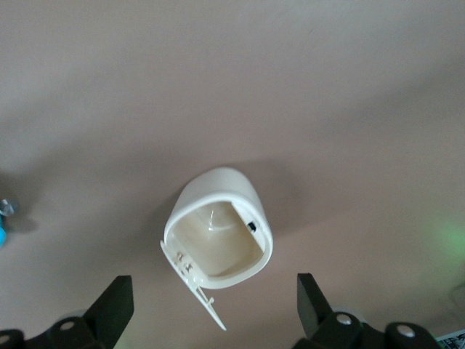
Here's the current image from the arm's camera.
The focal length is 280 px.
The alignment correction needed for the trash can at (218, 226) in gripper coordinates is 20 millimetres left and 66 millimetres down.
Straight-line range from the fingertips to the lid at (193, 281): 236 millimetres.
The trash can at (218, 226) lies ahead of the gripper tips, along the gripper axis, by 286 millimetres.
